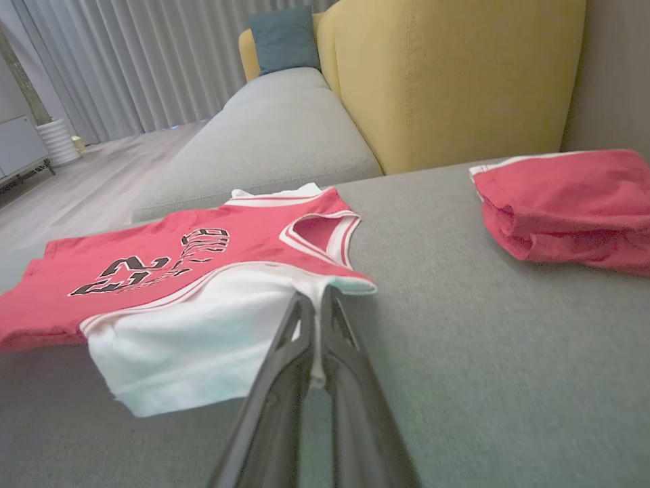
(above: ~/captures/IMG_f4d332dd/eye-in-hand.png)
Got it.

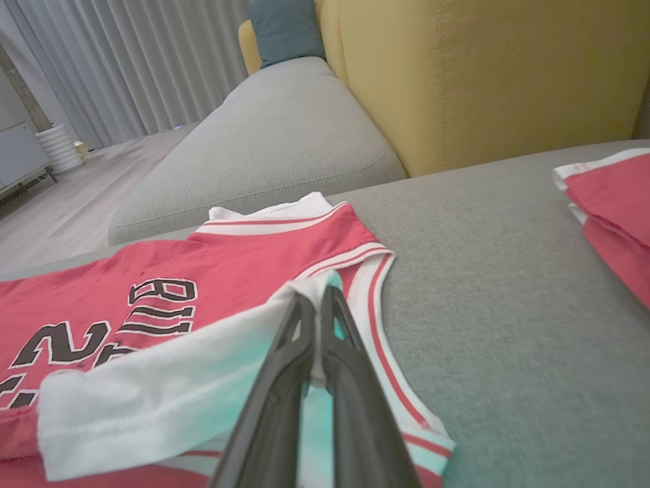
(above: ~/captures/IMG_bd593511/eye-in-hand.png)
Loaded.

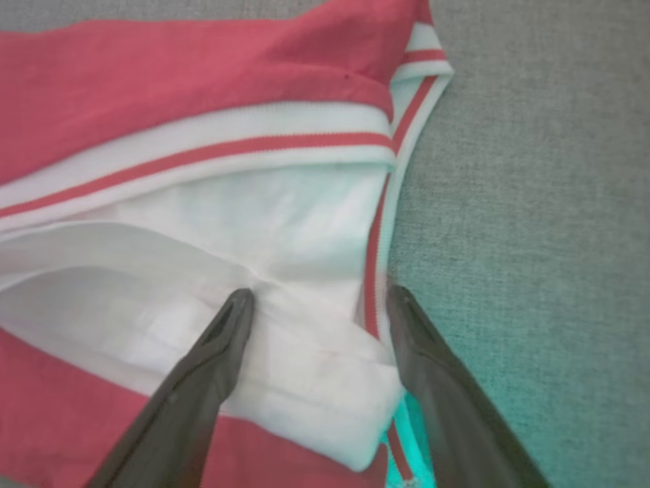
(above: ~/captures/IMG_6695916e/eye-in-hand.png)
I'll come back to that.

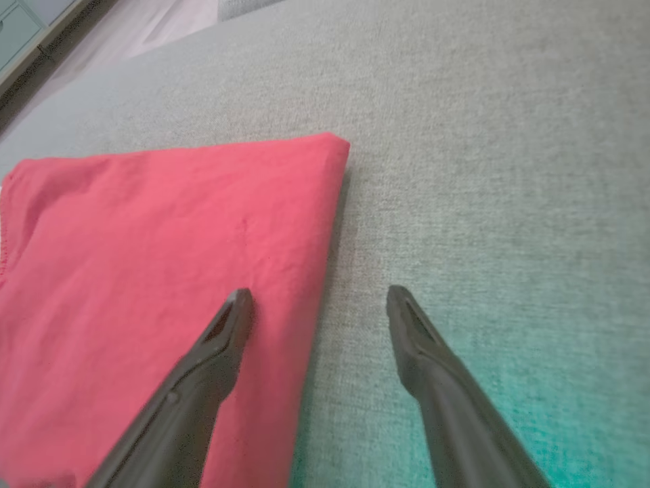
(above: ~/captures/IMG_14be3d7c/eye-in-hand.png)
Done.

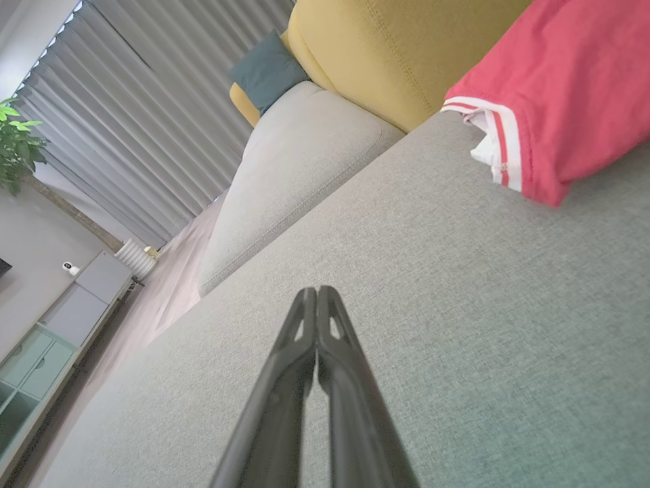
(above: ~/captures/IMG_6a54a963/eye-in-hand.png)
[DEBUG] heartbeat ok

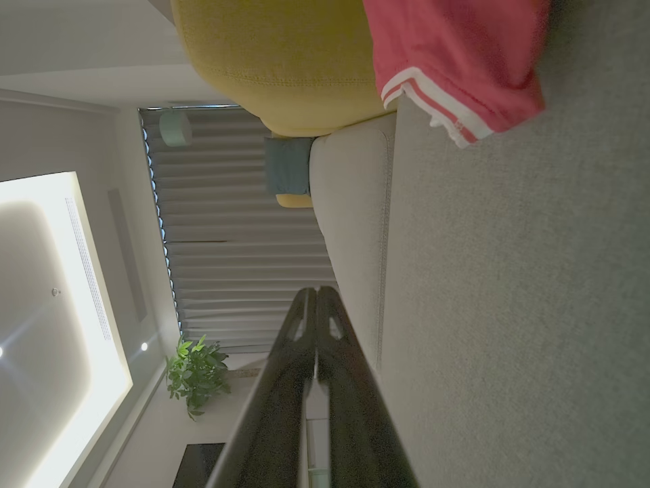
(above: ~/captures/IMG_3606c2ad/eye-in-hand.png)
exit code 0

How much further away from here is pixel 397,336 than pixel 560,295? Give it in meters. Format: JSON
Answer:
{"value_m": 0.2}
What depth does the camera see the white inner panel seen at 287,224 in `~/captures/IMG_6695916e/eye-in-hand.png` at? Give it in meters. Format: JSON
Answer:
{"value_m": 0.1}
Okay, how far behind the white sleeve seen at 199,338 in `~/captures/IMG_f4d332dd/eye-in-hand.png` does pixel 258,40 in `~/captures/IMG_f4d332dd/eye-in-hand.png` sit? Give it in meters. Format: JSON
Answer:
{"value_m": 2.4}
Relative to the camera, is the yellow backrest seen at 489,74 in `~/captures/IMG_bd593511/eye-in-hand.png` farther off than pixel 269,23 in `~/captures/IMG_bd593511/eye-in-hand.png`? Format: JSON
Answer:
{"value": false}
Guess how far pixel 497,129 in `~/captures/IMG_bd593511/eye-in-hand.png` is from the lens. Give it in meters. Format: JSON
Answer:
{"value_m": 0.5}
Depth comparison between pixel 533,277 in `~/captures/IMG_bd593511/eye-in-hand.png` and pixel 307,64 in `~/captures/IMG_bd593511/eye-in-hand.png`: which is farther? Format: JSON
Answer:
{"value": "pixel 307,64 in `~/captures/IMG_bd593511/eye-in-hand.png`"}
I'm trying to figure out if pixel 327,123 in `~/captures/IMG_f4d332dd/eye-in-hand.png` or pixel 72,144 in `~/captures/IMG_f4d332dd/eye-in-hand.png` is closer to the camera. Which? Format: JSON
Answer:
{"value": "pixel 327,123 in `~/captures/IMG_f4d332dd/eye-in-hand.png`"}
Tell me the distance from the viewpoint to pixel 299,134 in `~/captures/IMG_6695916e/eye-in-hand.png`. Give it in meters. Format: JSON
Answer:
{"value_m": 0.1}
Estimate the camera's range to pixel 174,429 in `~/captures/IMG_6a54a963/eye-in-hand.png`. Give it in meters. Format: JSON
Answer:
{"value_m": 0.3}
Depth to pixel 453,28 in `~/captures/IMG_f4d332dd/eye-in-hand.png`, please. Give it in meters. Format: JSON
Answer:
{"value_m": 0.5}
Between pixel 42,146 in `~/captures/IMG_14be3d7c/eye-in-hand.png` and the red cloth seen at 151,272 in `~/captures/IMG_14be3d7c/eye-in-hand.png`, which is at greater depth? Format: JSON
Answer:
{"value": "pixel 42,146 in `~/captures/IMG_14be3d7c/eye-in-hand.png`"}
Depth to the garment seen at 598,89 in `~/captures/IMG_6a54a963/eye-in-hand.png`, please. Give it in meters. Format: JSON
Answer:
{"value_m": 0.2}
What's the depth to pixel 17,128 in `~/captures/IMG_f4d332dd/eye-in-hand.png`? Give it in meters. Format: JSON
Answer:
{"value_m": 2.5}
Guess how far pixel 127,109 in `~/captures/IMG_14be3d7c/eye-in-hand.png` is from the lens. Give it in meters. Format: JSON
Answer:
{"value_m": 0.3}
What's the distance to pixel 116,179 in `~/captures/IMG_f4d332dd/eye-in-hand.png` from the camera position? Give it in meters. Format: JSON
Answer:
{"value_m": 2.3}
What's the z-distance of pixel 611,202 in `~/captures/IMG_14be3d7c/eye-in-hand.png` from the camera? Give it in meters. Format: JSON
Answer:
{"value_m": 0.1}
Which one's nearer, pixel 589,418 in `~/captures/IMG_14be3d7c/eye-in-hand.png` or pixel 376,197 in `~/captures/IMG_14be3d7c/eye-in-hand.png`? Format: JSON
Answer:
{"value": "pixel 589,418 in `~/captures/IMG_14be3d7c/eye-in-hand.png`"}
